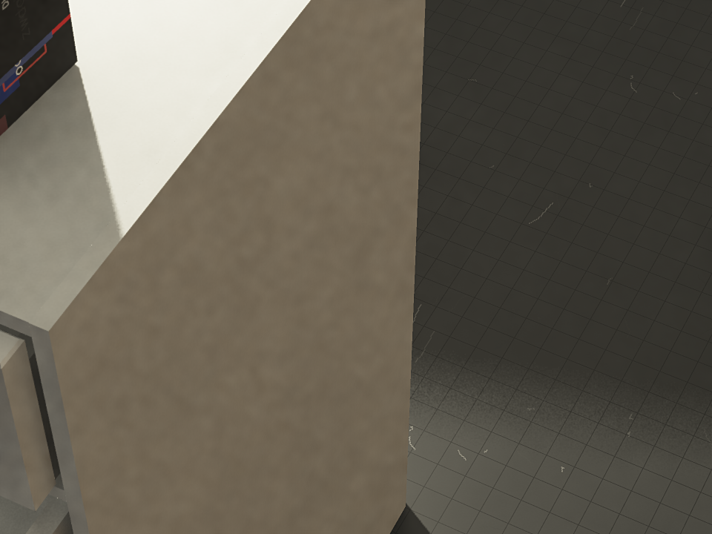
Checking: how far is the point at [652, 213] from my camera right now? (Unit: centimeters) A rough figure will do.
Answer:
115 centimeters.
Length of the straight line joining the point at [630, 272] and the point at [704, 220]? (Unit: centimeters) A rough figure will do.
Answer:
7 centimeters.
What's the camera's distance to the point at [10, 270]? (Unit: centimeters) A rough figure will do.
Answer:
54 centimeters.
